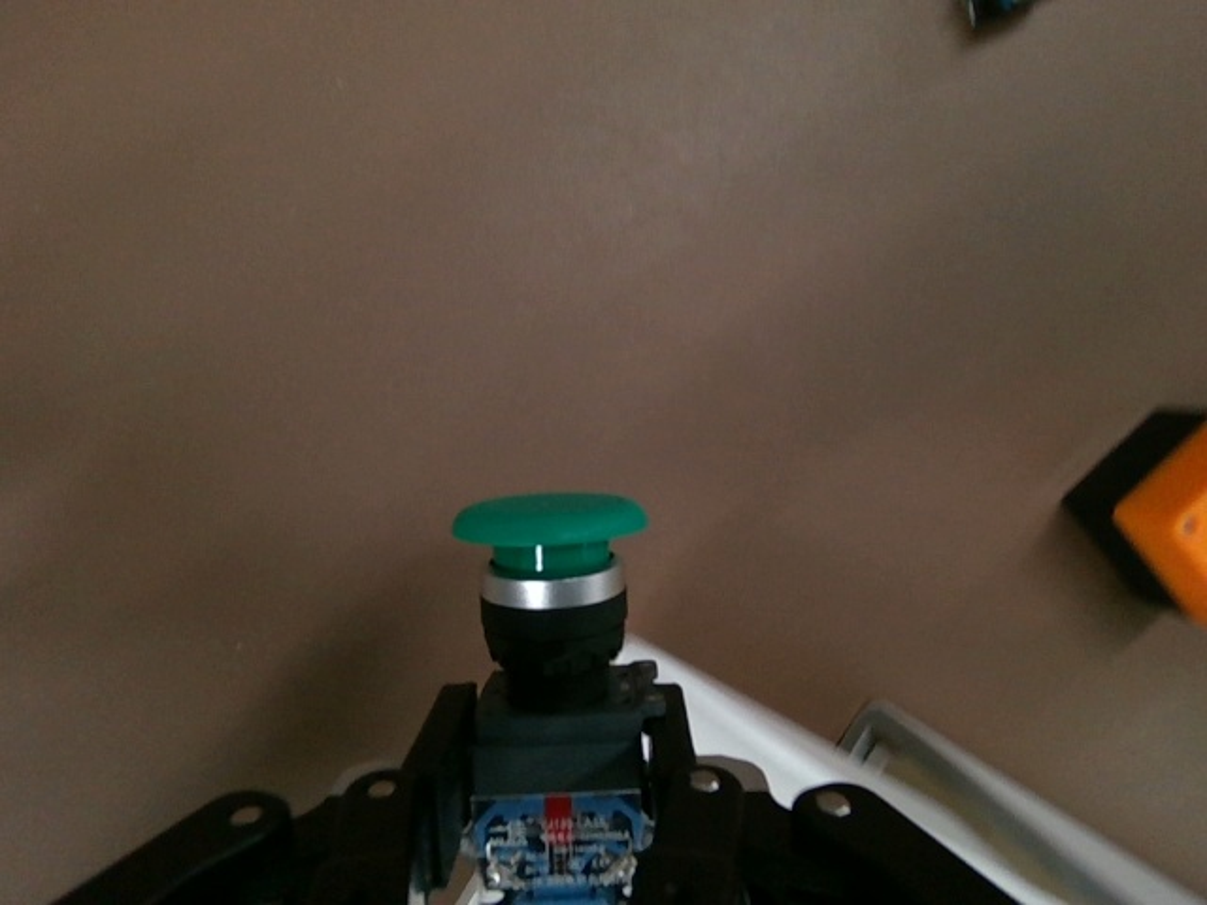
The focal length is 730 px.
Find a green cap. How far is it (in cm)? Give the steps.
Pixel: (547, 536)
Opposite edges: (455, 535), (621, 535)
Span in pixels = 621 - 455 = 166 px
Actual span: about 3.1 cm
Depth = focal length * actual span / span in pixels = 730 * 3.1 / 166 = 13.6 cm
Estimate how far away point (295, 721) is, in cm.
32.5
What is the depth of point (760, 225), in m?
0.328
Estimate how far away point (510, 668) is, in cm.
13.8
